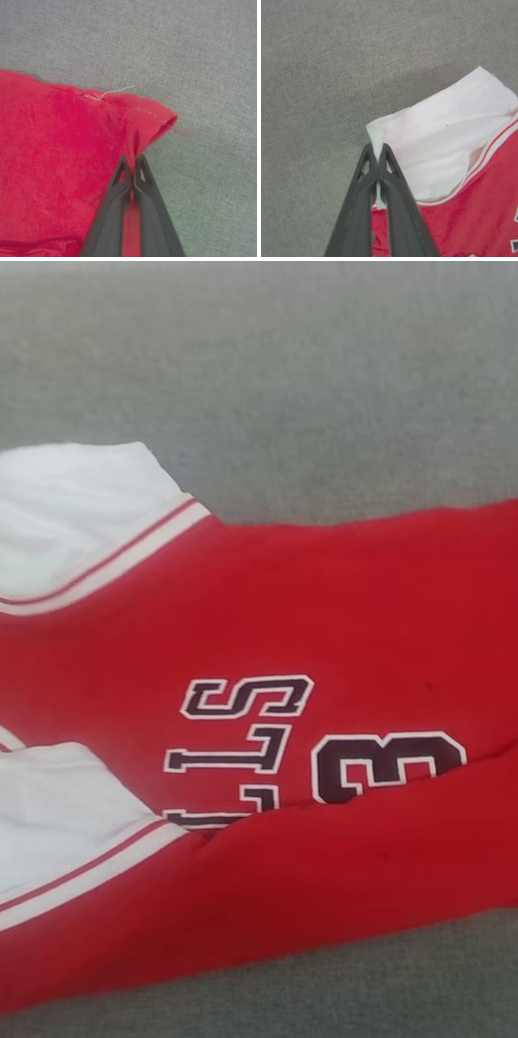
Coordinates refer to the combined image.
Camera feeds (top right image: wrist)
The scene depth at the white sleeve at (441, 140) is 169 millimeters.
Point (337, 5) appears at a camera distance of 171 millimeters.
The estimated distance from the white sleeve at (441, 140) to point (337, 5) is 161 millimeters.
In the real scene, point (496, 141) and point (351, 114) are separated by 140 millimeters, point to point.
The 3D distance between point (307, 151) and point (499, 216) comes to 202 millimeters.
